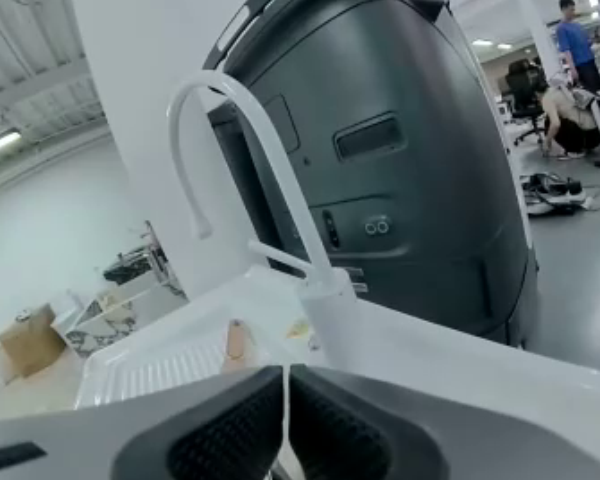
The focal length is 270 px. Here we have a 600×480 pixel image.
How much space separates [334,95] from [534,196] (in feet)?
5.14

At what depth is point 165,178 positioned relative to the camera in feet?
2.00

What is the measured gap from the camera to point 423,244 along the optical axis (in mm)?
449

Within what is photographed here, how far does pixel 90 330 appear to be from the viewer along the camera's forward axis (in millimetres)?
760

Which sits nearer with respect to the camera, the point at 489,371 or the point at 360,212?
the point at 489,371

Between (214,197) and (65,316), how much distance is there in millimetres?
3831

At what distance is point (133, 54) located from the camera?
53.4 cm

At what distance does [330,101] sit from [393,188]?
186 millimetres

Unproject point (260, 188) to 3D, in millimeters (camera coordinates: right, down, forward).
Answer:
(-112, -147, 763)

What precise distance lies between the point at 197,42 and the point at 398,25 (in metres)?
0.71

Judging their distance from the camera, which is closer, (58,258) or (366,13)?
(366,13)

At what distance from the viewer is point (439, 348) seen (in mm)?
237

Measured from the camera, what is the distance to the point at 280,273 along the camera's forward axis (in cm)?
57.8

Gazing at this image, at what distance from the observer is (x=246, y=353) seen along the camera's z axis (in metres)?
0.45

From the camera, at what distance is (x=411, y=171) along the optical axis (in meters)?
0.41

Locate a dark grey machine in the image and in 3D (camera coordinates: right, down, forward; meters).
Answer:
(389,174), at (0.149, -0.108, 0.435)

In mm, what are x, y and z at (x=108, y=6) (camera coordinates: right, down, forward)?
(-494, -616, 478)

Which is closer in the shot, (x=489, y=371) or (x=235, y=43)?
(x=489, y=371)
